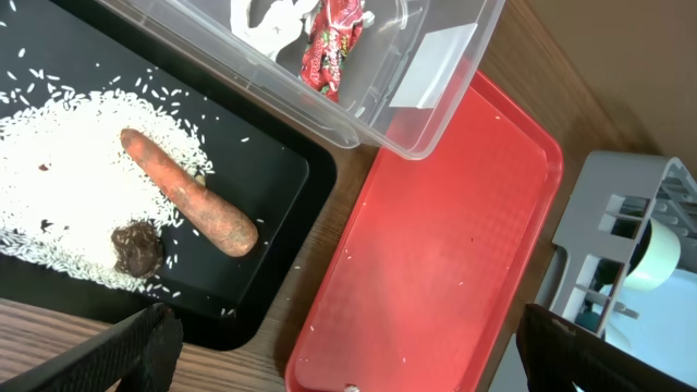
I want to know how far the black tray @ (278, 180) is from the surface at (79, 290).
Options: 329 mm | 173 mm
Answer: 173 mm
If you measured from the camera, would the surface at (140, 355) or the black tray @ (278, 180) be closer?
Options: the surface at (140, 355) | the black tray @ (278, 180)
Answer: the surface at (140, 355)
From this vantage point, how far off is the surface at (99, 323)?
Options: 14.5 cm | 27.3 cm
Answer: 27.3 cm
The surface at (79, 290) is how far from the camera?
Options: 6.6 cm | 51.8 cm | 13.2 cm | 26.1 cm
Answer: 26.1 cm
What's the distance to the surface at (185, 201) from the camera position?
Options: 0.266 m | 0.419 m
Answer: 0.266 m
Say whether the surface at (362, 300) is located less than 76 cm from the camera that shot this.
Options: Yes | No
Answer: Yes
